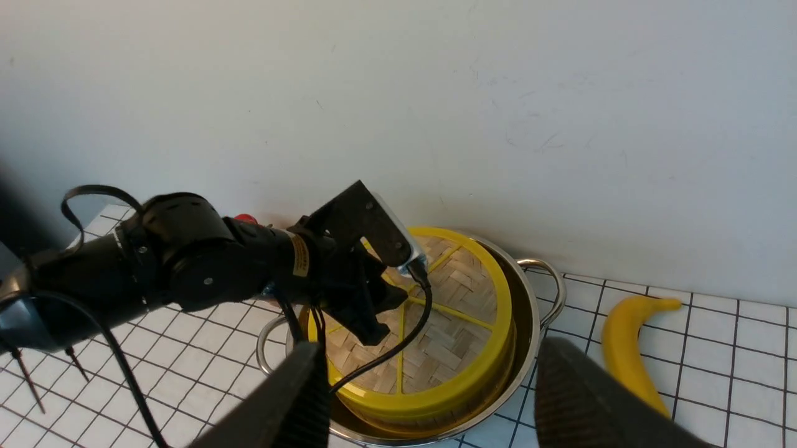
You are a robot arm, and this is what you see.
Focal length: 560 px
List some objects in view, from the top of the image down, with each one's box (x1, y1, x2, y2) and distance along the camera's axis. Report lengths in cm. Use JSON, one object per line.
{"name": "yellow woven basket", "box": [326, 227, 516, 437], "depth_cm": 55.5}
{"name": "metal pot", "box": [256, 234, 566, 447], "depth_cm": 56.0}
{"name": "yellow banana", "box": [602, 296, 682, 418], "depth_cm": 58.7}

